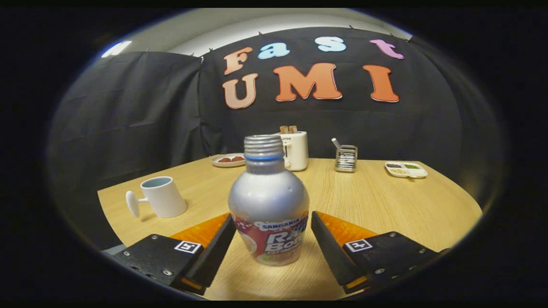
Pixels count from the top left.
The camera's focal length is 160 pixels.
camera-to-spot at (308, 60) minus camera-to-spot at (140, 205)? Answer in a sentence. The difference in camera distance, the spot at (308, 60) minus the spot at (140, 205), is 438 mm.
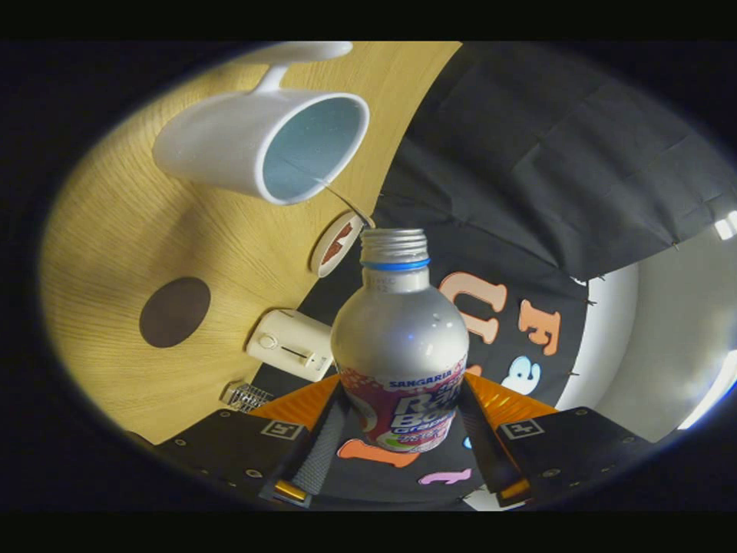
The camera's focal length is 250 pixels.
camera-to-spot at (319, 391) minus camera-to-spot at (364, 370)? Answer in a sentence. The difference in camera distance, the spot at (319, 391) minus the spot at (364, 370), is 20 mm.
